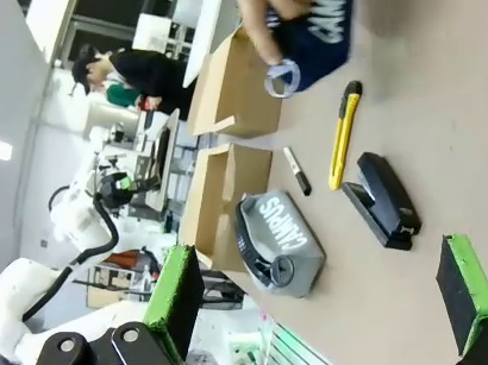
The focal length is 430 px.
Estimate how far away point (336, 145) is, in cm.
58.7
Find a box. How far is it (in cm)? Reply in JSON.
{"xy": [230, 170], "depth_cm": 80.3}
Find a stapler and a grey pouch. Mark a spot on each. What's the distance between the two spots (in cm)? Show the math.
Stapler: at (381, 200), depth ≈ 43.1 cm
Grey pouch: at (281, 251), depth ≈ 56.6 cm
Offset across the image ≈ 13.6 cm
Depth offset = 56.6 - 43.1 = 13.5 cm
Straight-line distance = sqrt(offset across the image^2 + depth offset^2) = sqrt(13.6^2 + 13.5^2) = 19.2 cm
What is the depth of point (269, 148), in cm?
86.0
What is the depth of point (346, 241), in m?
0.52
